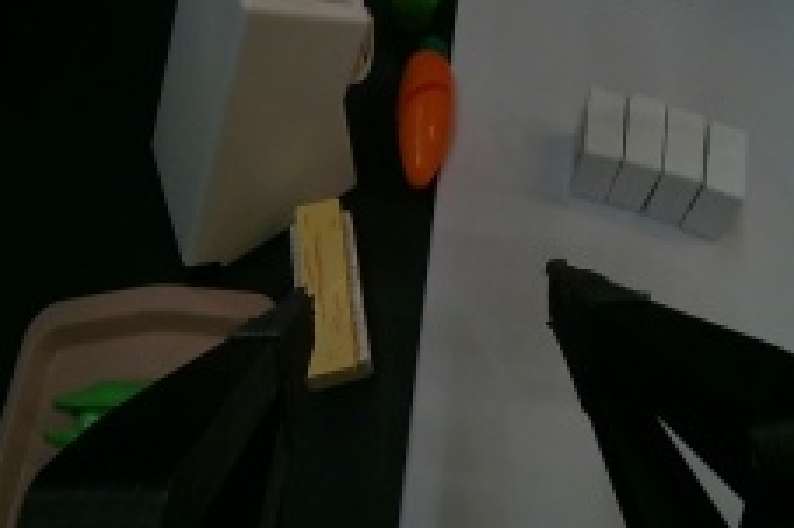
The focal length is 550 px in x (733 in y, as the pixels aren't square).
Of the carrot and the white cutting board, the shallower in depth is the white cutting board.
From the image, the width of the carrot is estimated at 3.4cm.
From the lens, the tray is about 29.8cm away.
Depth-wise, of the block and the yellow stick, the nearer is the block.
